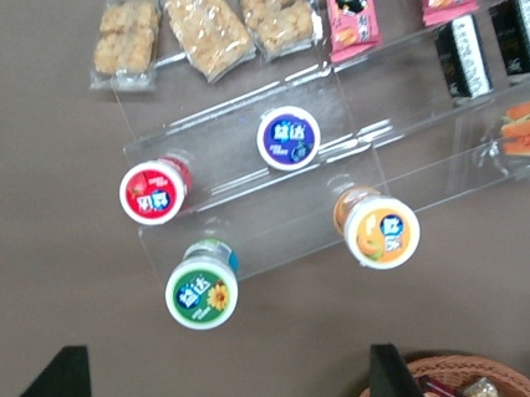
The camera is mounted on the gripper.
Input: Exercise: find the lateral displacement from the fingertips to the yellow flower. In cm, please. Return JSON. Count left as positive.
Output: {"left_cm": 3}
Input: How far does the TCP still need to travel forward to reach the level of the yellow flower (cm)? Return JSON.
Output: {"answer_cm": 20}
